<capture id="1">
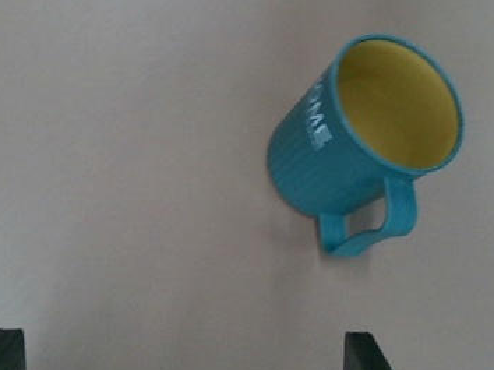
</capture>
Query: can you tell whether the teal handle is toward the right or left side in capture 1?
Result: right
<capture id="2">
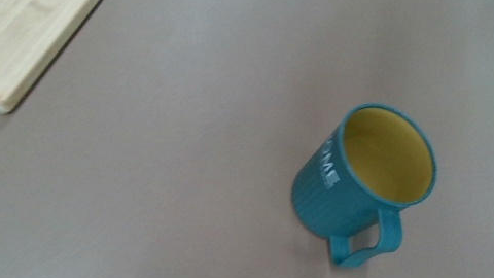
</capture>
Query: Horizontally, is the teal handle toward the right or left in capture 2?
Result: right
